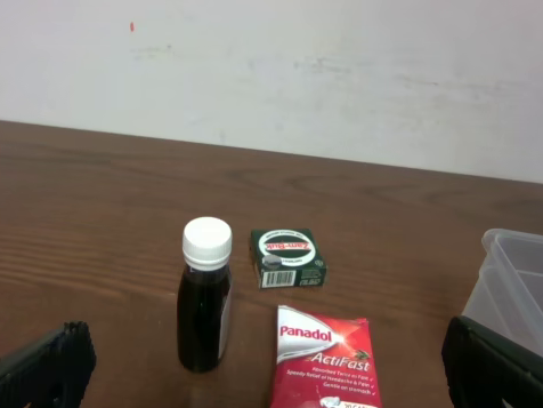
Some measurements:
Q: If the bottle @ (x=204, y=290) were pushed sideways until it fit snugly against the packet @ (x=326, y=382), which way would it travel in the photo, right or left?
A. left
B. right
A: B.
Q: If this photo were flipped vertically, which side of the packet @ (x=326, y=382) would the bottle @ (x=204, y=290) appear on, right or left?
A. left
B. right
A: A.
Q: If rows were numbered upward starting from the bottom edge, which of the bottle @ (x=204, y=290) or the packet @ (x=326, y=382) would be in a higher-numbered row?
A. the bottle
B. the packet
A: A.
